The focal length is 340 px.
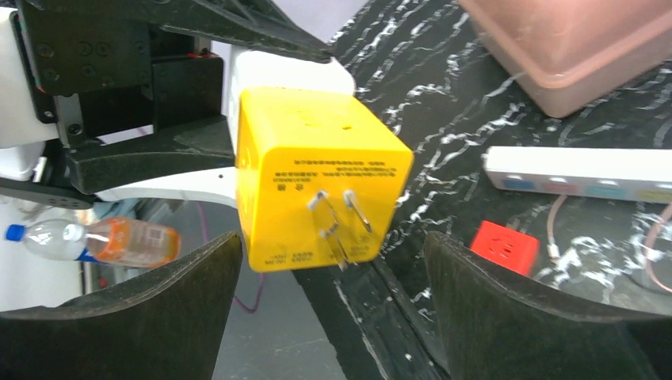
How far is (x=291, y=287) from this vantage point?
573mm

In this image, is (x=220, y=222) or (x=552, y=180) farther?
(x=220, y=222)

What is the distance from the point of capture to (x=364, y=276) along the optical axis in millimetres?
515

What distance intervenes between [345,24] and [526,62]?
1.421ft

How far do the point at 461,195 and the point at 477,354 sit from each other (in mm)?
406

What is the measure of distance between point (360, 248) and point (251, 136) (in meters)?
0.064

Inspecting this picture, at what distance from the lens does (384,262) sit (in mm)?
505

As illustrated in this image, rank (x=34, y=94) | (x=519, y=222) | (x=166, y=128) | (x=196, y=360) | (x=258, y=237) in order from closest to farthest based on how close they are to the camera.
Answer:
1. (x=196, y=360)
2. (x=258, y=237)
3. (x=34, y=94)
4. (x=166, y=128)
5. (x=519, y=222)

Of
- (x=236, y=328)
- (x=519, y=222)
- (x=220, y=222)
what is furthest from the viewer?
(x=220, y=222)

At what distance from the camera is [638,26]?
31.2cm

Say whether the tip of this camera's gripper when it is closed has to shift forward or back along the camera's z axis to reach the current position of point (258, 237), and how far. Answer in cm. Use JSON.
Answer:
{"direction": "back", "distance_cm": 1.9}

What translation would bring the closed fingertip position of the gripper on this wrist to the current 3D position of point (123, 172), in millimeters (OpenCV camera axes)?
(-110, -30, 30)

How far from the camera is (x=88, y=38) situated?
152mm

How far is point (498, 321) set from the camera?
0.081 m

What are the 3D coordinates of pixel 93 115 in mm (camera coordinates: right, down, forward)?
(-130, -42, 182)

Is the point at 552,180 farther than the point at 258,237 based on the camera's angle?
Yes

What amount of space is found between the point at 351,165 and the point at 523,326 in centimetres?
7.3

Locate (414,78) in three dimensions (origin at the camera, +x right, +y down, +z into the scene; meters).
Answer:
(0.130, -0.191, 0.570)

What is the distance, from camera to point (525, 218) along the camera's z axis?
1.390 ft

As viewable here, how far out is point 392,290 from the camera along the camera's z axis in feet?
1.599

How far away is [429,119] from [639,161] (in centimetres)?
27.1

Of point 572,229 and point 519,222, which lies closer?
point 572,229

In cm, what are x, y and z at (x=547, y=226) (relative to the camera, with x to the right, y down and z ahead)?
(25.3, 3.9, 41.0)

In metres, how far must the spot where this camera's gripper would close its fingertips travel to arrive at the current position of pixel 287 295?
0.456

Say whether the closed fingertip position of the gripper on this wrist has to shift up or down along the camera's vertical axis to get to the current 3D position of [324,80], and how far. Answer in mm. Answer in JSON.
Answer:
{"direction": "up", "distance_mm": 74}

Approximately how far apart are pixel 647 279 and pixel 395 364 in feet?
0.975

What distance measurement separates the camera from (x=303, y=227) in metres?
0.133
